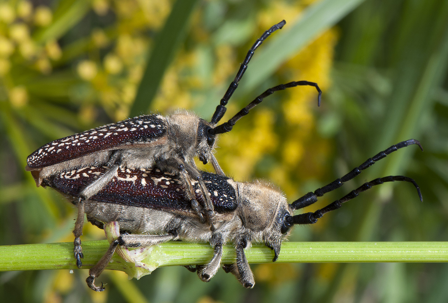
From one end to the other, the longhorn beetle @ (176, 217) is roughly 42 millimeters.
